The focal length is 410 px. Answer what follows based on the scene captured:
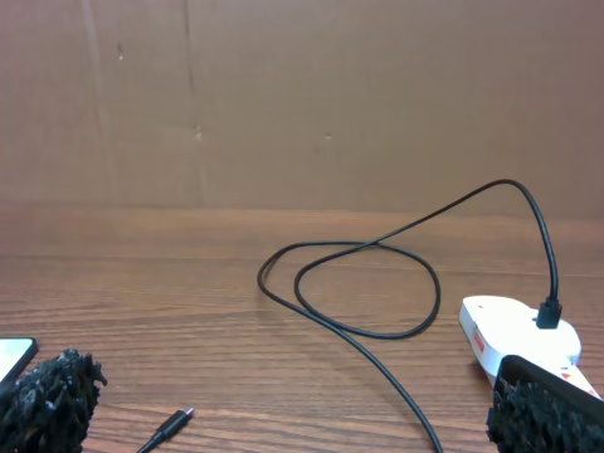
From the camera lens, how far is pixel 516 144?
0.587m

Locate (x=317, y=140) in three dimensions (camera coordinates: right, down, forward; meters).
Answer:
(0.023, -0.127, 0.600)

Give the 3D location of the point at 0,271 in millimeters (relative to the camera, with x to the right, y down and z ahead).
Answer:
(-356, 53, 475)

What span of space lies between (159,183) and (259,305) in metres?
0.320

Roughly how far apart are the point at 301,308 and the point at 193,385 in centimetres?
12.1

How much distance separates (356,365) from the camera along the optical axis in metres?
0.347

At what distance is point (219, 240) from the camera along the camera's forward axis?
0.548 meters

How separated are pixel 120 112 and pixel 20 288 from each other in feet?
0.935

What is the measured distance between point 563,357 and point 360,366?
14.9cm

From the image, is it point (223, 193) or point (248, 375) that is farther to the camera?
point (223, 193)

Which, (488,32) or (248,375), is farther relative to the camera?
(488,32)

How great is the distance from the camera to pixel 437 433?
29.0 cm

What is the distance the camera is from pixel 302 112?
0.585 metres

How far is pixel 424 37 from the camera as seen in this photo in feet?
1.754

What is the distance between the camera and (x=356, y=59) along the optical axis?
551mm

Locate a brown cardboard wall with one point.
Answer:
(302,102)

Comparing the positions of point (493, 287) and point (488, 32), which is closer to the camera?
point (493, 287)

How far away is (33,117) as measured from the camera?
60.4 centimetres
